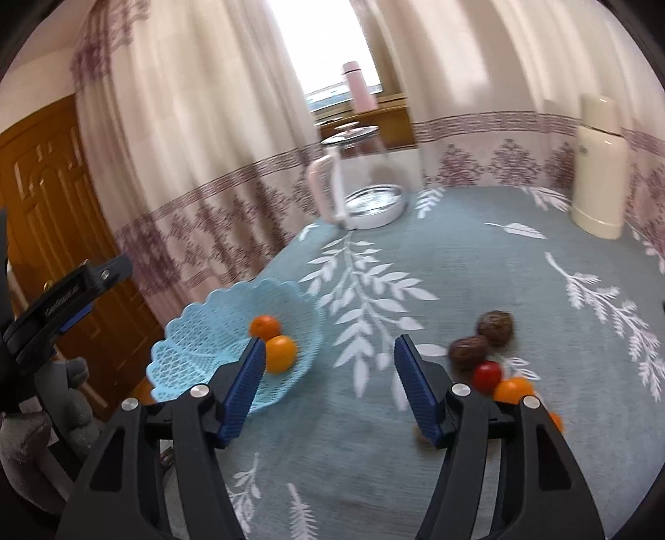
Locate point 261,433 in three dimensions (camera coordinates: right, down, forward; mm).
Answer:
(-68, 157, 210)

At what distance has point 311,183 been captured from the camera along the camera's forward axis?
44.0 centimetres

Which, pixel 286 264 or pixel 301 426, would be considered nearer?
pixel 301 426

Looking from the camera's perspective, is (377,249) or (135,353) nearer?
(377,249)

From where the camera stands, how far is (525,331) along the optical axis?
0.21 metres

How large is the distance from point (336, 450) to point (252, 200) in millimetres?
770

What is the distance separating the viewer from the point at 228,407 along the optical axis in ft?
0.23

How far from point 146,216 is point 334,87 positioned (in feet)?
3.83

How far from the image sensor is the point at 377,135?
0.44 metres

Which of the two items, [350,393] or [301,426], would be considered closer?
[301,426]

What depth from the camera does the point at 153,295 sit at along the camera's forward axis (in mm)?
1300

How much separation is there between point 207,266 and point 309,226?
0.85m

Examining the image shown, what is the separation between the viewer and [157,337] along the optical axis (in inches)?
59.81

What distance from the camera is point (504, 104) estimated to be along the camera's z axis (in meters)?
0.39

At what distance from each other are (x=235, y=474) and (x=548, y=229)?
0.55m

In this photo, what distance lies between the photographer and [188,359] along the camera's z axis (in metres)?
0.28

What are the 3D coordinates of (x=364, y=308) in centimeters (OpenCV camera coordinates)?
(4.4, 4.4, 32.3)

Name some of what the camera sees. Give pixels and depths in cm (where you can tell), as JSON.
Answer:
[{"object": "orange-coloured fruit", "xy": [512, 389], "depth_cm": 14.5}, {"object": "lattice basket", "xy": [199, 344], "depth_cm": 30.8}, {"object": "glass kettle", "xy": [361, 182]}, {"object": "red tomato", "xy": [487, 374], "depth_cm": 17.4}]
